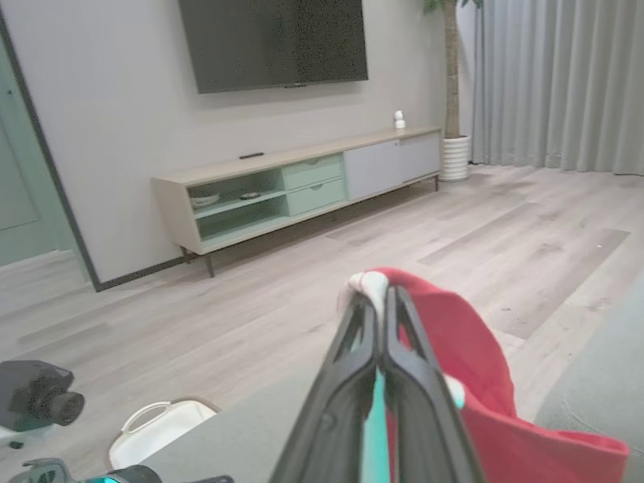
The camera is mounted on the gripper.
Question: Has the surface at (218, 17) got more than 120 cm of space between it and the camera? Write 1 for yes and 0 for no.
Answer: 1

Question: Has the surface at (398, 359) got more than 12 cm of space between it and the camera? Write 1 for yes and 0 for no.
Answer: 0

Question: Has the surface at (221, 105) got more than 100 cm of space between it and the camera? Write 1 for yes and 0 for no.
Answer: 1

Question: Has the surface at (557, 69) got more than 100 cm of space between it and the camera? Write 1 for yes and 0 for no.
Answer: 1

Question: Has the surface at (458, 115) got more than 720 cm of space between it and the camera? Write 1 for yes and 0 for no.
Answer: 0

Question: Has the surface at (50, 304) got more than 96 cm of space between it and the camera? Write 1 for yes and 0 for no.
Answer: 1

